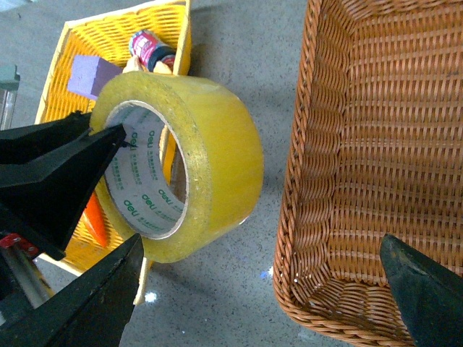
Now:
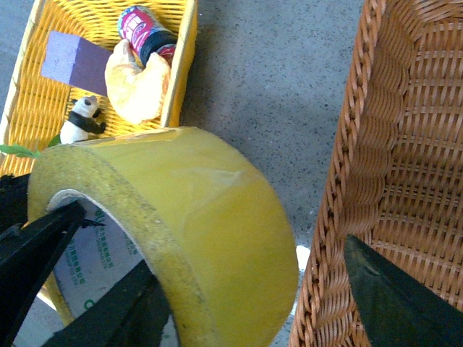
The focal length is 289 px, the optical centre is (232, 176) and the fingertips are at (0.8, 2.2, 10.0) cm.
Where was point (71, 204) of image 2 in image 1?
[118, 126]
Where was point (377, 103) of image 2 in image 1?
[324, 76]
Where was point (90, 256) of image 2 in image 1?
[126, 173]
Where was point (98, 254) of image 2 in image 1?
[132, 173]
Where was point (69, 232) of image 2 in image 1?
[116, 145]
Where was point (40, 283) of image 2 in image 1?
[101, 176]
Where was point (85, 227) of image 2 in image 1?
[125, 147]
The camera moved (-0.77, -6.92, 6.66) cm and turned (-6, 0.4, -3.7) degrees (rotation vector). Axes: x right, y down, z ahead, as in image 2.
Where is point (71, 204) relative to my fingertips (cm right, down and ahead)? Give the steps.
Match in image 1: (118, 126)
Lens distortion: small
Corrected for the turn = (118, 126) rotated by (6, -0.4, 3.7) degrees = (117, 86)
Shift in y = 86 - 204 = -118 px
Pixels from centre = 86 - 176 = -90 px
Depth = (focal length * move down - pixels from centre * move ahead) / shift = (289 * (-6.92) - (-90) * 6.66) / (-118) = (-1999.88 - (-599.4)) / (-118) = -1400.48 / (-118) = 11.9 cm
Right of the camera = (x - centre x) * depth / focal length = (71 - 232) * 11.9 / 289 = -6.6 cm
Down from the camera = (y - centre y) * depth / focal length = (204 - 176) * 11.9 / 289 = 1.2 cm
Offset = (right, down, depth) - fingertips = (-6.6, 1.2, 11.9) - (0.8, 2.2, 10.0) = (-7.4, -1.0, 1.9) cm
Between the fingers? no
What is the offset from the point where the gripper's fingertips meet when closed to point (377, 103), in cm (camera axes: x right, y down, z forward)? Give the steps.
Match in image 1: (324, 76)
Lens distortion: small
Corrected for the turn = (324, 76) rotated by (6, -0.4, 3.7) degrees = (333, 47)
Shift in y = 47 - 103 = -56 px
Pixels from centre = 47 - 176 = -129 px
Depth = (focal length * move down - pixels from centre * move ahead) / shift = (289 * (-6.92) - (-129) * 6.66) / (-56) = (-1999.88 - (-859.14)) / (-56) = -1140.74 / (-56) = 20.4 cm
Right of the camera ≈ 10.4 cm
Down from the camera ≈ -5.2 cm
Offset = (right, down, depth) - fingertips = (10.4, -5.2, 20.4) - (0.8, 2.2, 10.0) = (9.6, -7.4, 10.4) cm
Between the fingers? no
